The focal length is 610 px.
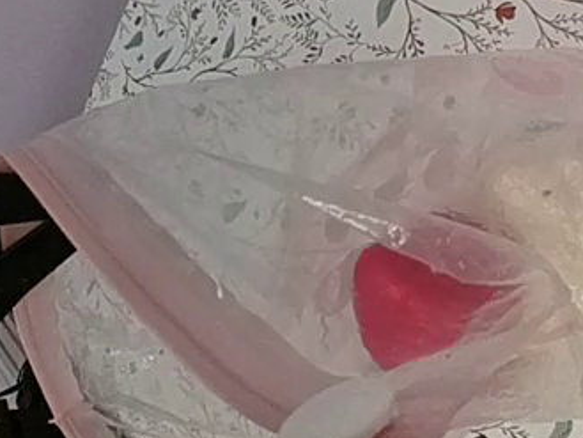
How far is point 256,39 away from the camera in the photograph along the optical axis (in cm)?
51.8

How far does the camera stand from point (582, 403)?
1.030 feet

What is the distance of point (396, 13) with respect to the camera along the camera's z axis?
0.434 metres

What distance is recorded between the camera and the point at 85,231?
135 millimetres

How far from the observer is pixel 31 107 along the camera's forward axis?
0.674m

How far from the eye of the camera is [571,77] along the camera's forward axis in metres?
0.339

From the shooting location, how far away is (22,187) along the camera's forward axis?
5.28 inches

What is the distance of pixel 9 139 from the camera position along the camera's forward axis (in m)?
0.670

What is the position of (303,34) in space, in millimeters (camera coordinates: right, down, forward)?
(10, -153, 486)

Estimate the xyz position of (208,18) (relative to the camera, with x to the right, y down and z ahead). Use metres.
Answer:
(-0.082, -0.194, 0.563)

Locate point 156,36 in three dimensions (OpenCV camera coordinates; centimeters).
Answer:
(-14.4, -19.2, 60.9)

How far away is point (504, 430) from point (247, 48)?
0.377 meters

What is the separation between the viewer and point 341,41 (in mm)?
463
